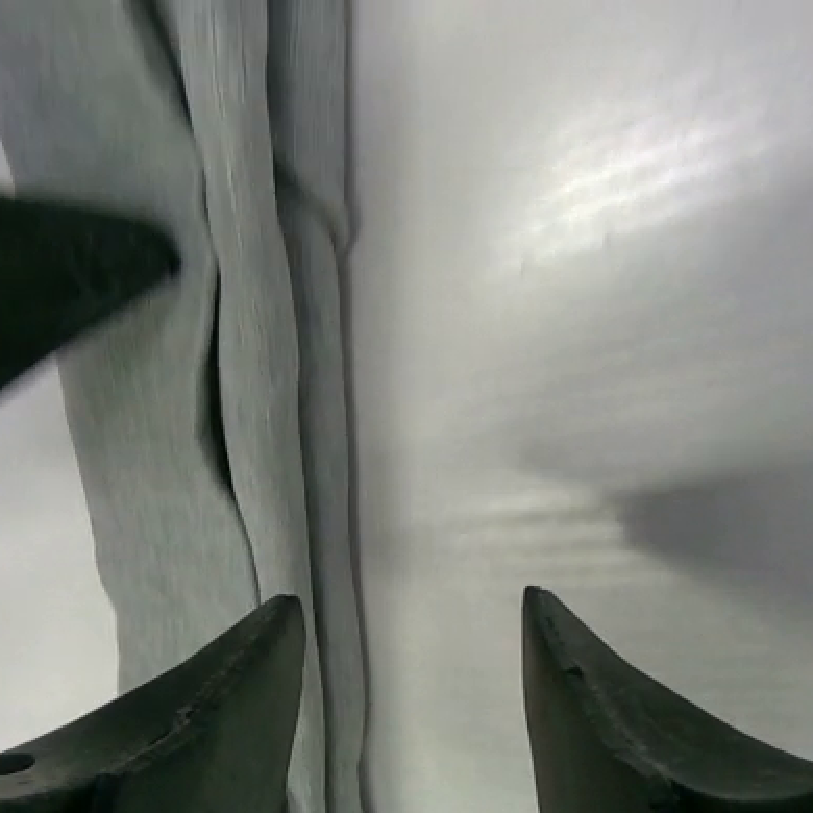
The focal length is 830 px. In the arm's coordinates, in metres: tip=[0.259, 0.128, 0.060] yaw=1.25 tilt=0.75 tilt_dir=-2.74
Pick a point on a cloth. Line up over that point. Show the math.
Cloth: at (188, 115)
Where the gripper would land: (501, 548)
Offset right in the image ≈ -0.064 m
Offset up in the image ≈ 0.089 m
Image right, in the arm's axes = (cos(yaw), sin(yaw)) = (cos(1.25), sin(1.25)) = (0.315, 0.949)
Image up, in the arm's axes = (-sin(yaw), cos(yaw)) = (-0.949, 0.315)
Move = offset right × image right + offset up × image up = -0.064 × (0.315, 0.949) + 0.089 × (-0.949, 0.315) = (-0.105, -0.033) m
Goal = tip + move = (0.259, 0.128) + (-0.105, -0.033) = (0.154, 0.095) m
Length of the move = √((-0.105)² + (-0.033)²) = 0.110 m
Lined up to begin with (within 0.02 m)? 0.110 ≥ 0.02, so no
